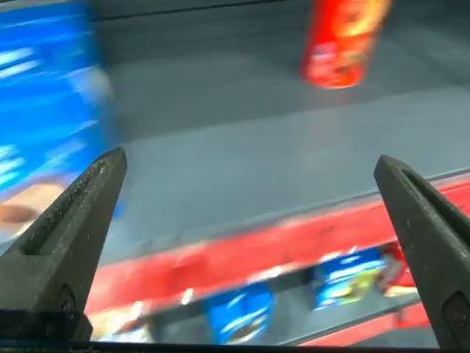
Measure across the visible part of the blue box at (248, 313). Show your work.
Actual size ≈ 9.6 cm
Edges: (210, 325), (272, 306)
Size in the image = √((272 − 210)² + (325 − 306)²) = 65 px
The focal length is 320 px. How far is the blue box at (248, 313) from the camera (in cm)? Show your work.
Depth = focal length × actual size ÷ size in the image = 320 × 9.6 ÷ 65 = 47.3 cm
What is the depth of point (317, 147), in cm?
31.2
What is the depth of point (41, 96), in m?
0.205
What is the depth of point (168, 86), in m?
0.375
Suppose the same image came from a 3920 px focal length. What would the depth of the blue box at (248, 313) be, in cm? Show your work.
Depth = focal length × actual size ÷ size in the image = 3920 × 9.6 ÷ 65 = 579.0 cm
